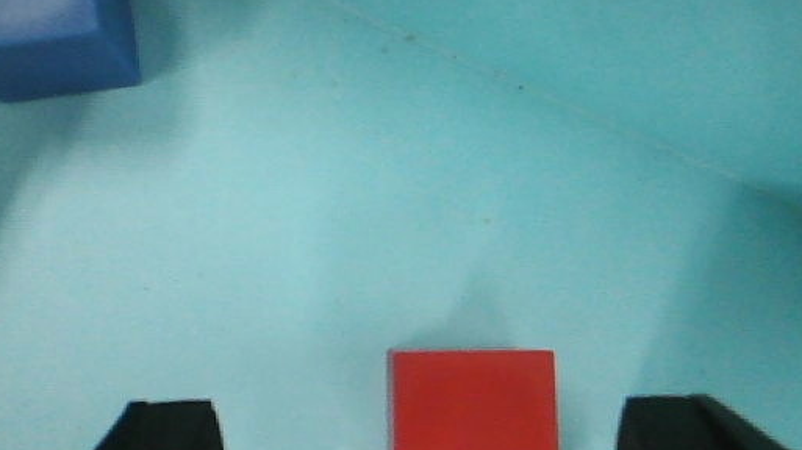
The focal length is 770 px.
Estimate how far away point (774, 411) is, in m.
0.21
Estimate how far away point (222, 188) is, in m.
0.21
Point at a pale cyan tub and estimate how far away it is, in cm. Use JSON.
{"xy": [591, 128], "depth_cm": 22.0}
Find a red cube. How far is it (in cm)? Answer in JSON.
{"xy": [474, 439], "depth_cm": 16.9}
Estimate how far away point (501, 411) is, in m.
0.17
